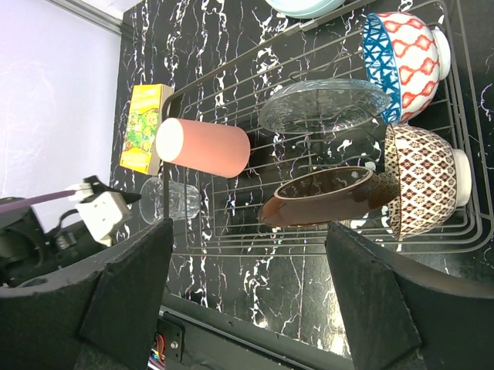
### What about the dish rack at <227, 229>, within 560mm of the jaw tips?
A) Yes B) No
A) Yes

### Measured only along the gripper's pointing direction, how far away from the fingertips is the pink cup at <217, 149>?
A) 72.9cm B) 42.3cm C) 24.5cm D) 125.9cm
C) 24.5cm

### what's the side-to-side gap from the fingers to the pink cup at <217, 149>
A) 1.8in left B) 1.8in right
A) 1.8in left

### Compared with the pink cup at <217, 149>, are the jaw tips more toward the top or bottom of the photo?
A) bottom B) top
A) bottom

